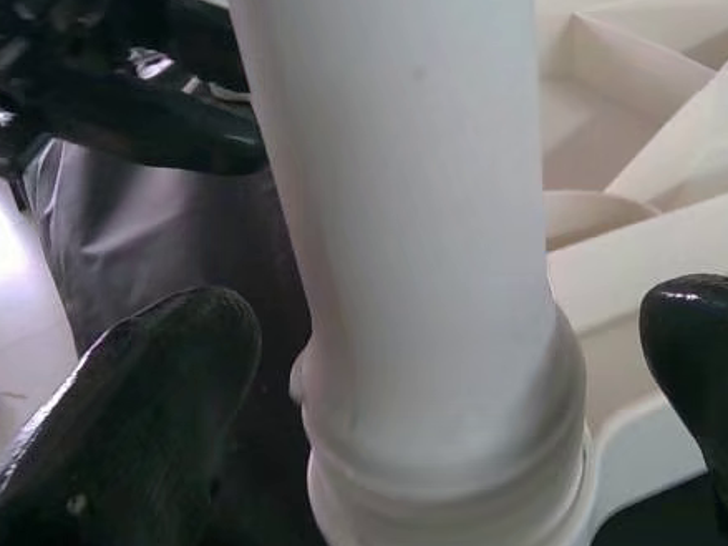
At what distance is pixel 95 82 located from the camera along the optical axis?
0.592ft

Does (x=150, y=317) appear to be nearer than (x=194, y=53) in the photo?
Yes

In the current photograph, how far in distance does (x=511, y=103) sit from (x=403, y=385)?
0.139ft

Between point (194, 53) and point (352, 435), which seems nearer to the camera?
point (352, 435)

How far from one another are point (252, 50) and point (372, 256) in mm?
29

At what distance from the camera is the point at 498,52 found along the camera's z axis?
2.88 inches

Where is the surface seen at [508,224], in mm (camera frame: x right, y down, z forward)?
(18, -6, 84)

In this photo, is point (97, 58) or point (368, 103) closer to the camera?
point (368, 103)

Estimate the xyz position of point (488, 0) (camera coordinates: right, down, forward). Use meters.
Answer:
(0.013, -0.029, 0.070)

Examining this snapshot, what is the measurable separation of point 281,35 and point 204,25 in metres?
0.155

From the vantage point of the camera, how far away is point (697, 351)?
0.274 feet

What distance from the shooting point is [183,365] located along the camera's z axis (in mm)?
81

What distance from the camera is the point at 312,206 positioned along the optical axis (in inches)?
3.39

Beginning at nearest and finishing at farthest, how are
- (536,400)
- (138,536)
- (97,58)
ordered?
1. (138,536)
2. (536,400)
3. (97,58)

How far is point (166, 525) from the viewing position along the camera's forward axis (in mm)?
74

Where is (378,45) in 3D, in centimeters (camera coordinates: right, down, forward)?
(0.2, -2.4, 6.9)

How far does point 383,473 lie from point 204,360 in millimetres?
33

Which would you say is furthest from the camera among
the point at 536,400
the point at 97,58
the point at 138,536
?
the point at 97,58

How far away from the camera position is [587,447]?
11.3 centimetres

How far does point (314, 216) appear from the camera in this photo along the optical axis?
87 mm

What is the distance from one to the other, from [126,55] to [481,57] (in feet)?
0.585

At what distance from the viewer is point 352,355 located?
9.8cm
